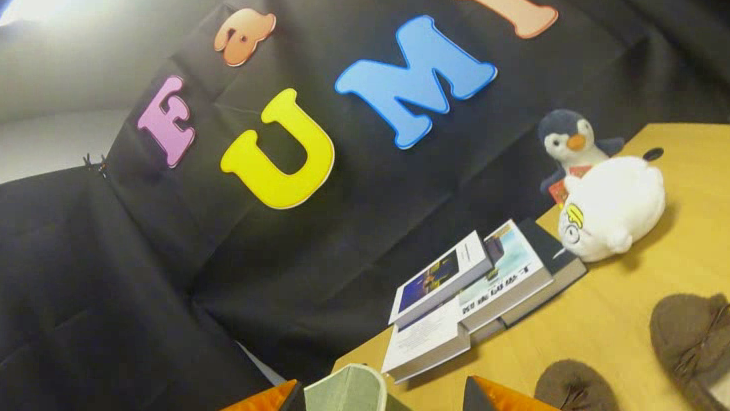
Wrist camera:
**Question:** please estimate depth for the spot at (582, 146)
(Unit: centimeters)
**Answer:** 46.7 cm from the camera.

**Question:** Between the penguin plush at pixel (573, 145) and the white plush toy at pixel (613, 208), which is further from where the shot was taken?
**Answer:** Farther: the penguin plush

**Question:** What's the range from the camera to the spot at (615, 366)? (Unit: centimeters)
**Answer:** 23.4 cm or so.

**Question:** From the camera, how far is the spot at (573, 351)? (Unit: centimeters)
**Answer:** That's 30.5 cm.

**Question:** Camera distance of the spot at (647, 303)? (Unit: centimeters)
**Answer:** It's about 26.7 cm away.

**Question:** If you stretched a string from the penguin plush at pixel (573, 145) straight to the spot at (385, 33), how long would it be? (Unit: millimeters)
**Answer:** My estimate is 610 mm.

